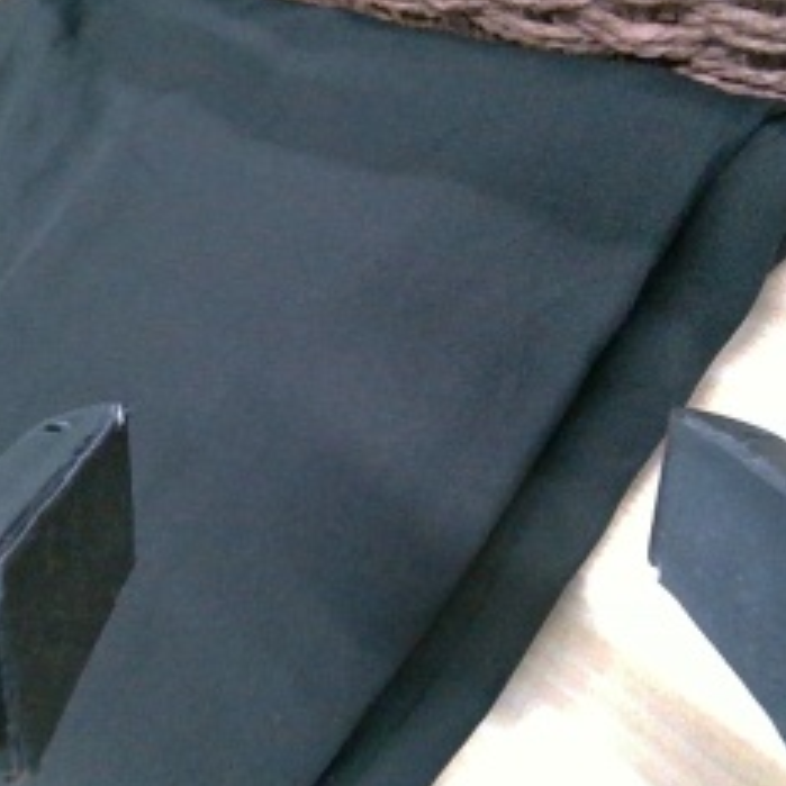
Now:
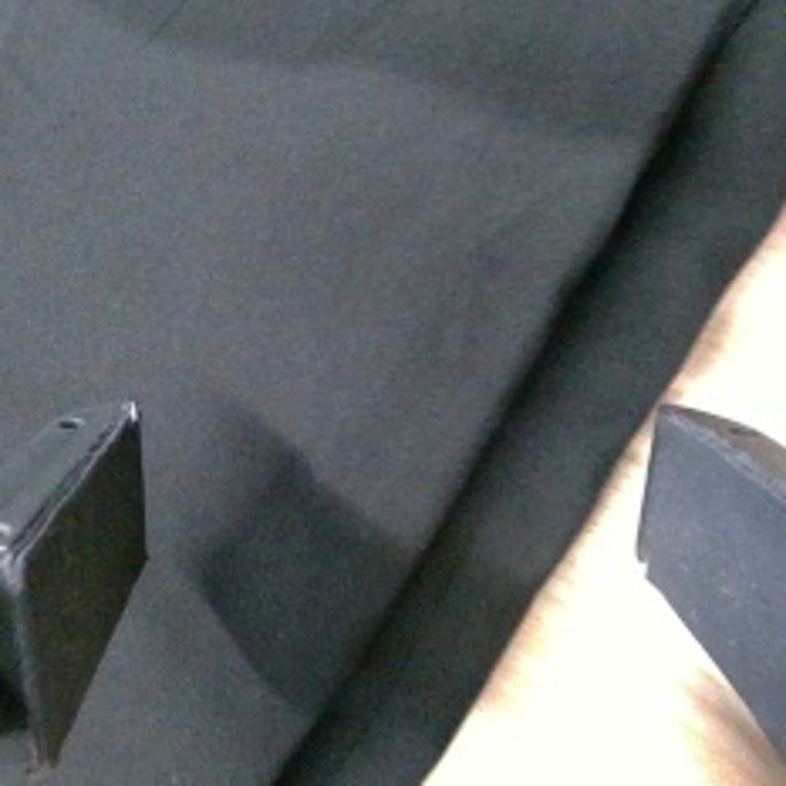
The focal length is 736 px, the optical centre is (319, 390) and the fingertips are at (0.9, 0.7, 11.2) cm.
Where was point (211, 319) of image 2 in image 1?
[307, 365]
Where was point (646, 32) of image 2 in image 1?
[654, 170]
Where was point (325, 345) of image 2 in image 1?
[404, 388]
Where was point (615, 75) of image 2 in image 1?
[632, 200]
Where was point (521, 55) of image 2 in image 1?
[560, 179]
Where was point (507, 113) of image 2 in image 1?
[550, 221]
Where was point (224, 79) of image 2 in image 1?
[319, 177]
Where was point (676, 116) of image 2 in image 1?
[676, 232]
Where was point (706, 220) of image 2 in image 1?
[700, 309]
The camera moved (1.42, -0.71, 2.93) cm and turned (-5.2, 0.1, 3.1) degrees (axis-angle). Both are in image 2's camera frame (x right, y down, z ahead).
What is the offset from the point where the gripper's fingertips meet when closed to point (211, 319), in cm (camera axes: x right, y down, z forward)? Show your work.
In image 1: (307, 365)
Lens distortion: small
Without the rotation = (307, 365) rotated by (5.2, -0.1, -3.1) degrees = (302, 298)
Disparity in x = 302 - 211 = 91 px
Pixels from centre = 302 - 319 = -17 px
Depth = (focal length * move right - pixels from centre * move ahead) / disparity = (736 * 1.42 - (-17) * 2.93) / 91 = (1045.12 - (-49.81)) / 91 = 1094.93 / 91 = 12.0 cm
Right of the camera = (x - centre x) * depth / focal length = (211 - 319) * 12.0 / 736 = -1.8 cm
Down from the camera = (y - centre y) * depth / focal length = (319 - 390) * 12.0 / 736 = -1.2 cm
Offset = (right, down, depth) - fingertips = (-1.8, -1.2, 12.0) - (0.9, 0.7, 11.2) = (-2.7, -1.9, 0.8) cm
Between the fingers? maybe
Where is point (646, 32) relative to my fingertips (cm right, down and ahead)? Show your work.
In image 1: (654, 170)
Lens distortion: small
Without the rotation = (654, 170) rotated by (5.2, -0.1, -3.1) degrees = (649, 77)
Disparity in y = 77 - 32 = 45 px
Pixels from centre = 77 - 390 = -313 px
Depth = (focal length * move down - pixels from centre * move ahead) / disparity = (736 * (-0.71) - (-313) * 2.93) / 45 = (-522.56 - (-917.09)) / 45 = 394.53 / 45 = 8.8 cm
Right of the camera = (x - centre x) * depth / focal length = (646 - 319) * 8.8 / 736 = 3.9 cm
Down from the camera = (y - centre y) * depth / focal length = (32 - 390) * 8.8 / 736 = -4.3 cm
Offset = (right, down, depth) - fingertips = (3.9, -4.3, 8.8) - (0.9, 0.7, 11.2) = (3.0, -5.0, -2.4) cm
Between the fingers? no
